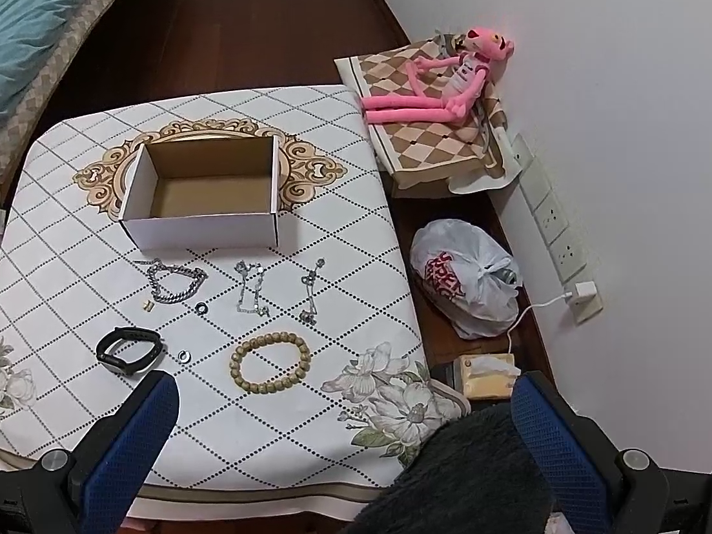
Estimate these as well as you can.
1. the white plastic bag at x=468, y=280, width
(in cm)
20.0 cm
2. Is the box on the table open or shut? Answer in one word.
Open
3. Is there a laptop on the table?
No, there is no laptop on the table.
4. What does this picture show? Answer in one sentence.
A gripper reaches toward a table with a white patterned cloth that holds a box, bracelets and other small jewelry, while a pink plush toy and a white plastic bag sit near the wall on the right.
